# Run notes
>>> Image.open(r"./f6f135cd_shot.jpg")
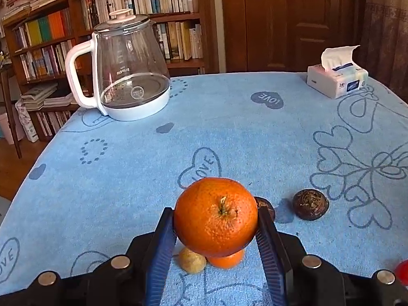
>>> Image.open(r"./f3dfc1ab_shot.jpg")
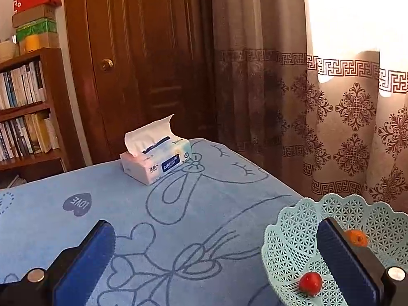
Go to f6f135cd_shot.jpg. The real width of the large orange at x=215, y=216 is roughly 3.7 centimetres.
